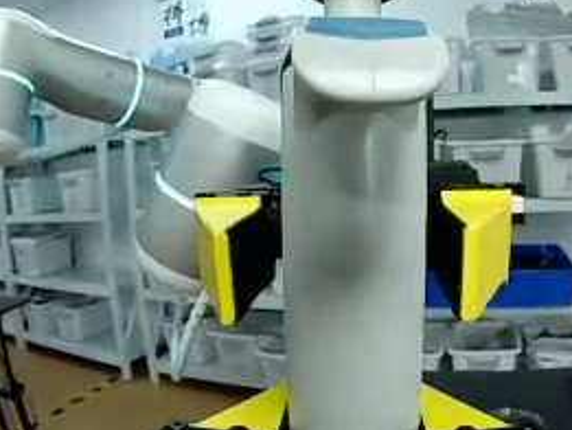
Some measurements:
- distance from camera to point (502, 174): 157 cm
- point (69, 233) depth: 321 cm
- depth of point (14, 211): 289 cm
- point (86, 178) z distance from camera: 244 cm
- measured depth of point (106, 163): 240 cm
